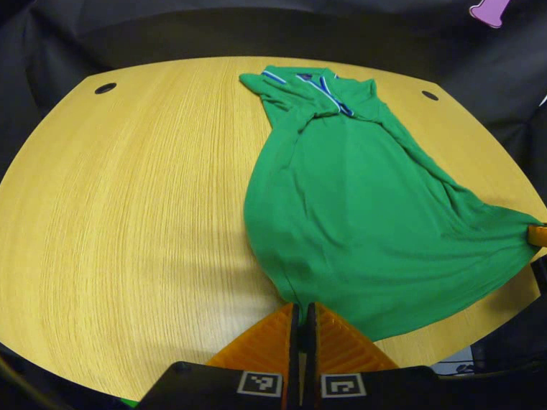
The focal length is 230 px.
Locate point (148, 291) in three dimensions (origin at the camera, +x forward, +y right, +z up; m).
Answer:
(0.162, -0.109, -0.080)

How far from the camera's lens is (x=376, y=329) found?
0.141m

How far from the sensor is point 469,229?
191mm

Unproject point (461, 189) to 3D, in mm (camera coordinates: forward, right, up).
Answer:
(213, 227, 26)

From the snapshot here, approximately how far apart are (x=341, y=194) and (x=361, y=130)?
13.1 cm

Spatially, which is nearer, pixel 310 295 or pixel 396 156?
pixel 310 295

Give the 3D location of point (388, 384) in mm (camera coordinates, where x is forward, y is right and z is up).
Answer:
(46, 36, -67)

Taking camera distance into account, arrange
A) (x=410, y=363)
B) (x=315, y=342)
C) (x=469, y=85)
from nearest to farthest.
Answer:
(x=315, y=342) → (x=410, y=363) → (x=469, y=85)

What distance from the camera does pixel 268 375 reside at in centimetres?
5.8

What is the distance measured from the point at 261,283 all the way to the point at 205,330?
2.55 inches

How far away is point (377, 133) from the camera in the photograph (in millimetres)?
274

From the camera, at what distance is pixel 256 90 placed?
31.1 centimetres

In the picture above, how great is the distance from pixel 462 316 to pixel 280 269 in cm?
19.8

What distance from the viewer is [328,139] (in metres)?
0.259

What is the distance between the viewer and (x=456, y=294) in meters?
0.154

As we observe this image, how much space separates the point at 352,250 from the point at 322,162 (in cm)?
11.1

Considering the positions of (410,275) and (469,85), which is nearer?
(410,275)

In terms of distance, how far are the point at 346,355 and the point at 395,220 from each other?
165mm

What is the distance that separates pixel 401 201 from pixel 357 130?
0.126 m

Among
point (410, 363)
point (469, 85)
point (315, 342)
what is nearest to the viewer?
point (315, 342)

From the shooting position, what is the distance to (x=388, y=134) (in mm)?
276

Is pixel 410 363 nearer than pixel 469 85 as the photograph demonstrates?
Yes

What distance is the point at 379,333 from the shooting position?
0.459ft
